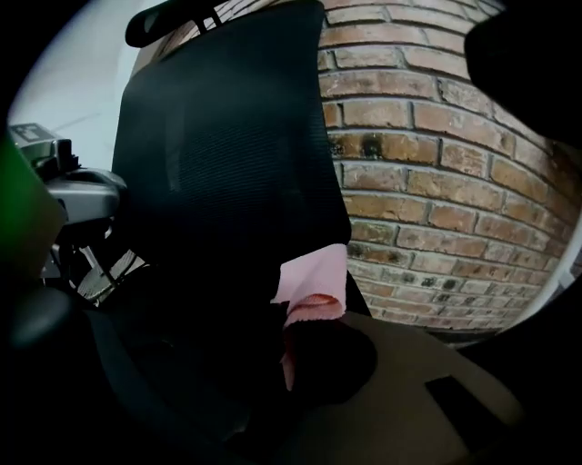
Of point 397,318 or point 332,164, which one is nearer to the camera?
point 332,164

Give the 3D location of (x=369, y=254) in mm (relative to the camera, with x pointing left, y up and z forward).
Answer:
(-187, -57, 308)

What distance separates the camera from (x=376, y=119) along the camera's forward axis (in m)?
0.177

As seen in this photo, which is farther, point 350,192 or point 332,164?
point 350,192

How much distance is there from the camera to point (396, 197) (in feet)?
0.738

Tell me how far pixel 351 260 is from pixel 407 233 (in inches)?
5.97

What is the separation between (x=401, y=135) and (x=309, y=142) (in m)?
0.184

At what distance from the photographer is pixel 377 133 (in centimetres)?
18.8

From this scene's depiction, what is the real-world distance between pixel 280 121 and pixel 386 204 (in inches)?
9.37

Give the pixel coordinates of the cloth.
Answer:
(314, 277)

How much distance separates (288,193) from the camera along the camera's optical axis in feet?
0.525

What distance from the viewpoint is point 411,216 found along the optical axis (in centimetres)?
22.4

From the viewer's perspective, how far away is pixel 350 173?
246 mm

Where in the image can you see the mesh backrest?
(237, 137)

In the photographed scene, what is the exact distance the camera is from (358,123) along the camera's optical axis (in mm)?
195

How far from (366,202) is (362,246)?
0.110m

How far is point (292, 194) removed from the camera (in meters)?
0.160

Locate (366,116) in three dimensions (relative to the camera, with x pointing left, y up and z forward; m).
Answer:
(-0.129, 0.201, 0.182)

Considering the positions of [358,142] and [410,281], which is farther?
[410,281]
